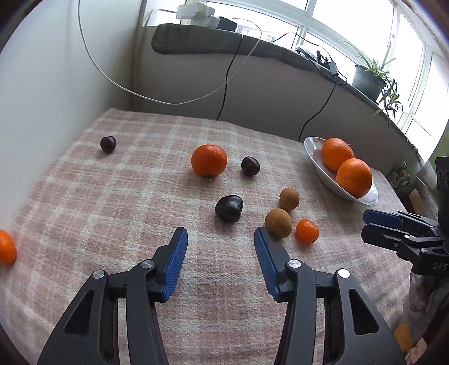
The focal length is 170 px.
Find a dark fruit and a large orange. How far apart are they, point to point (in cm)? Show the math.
Dark fruit: at (228, 208), depth ≈ 15.6 cm
Large orange: at (354, 176), depth ≈ 19.6 cm
Difference in the image plane ≈ 19.0 cm
Depth difference = 19.6 - 15.6 = 4.0 cm
Straight-line distance = √(difference in the image plane² + depth difference²) = √(19.0² + 4.0²) = 19.4 cm
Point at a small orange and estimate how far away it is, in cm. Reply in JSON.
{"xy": [306, 232], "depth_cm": 15.7}
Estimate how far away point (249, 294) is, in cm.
11.7
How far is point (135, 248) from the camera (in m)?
0.123
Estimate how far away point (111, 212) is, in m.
0.139
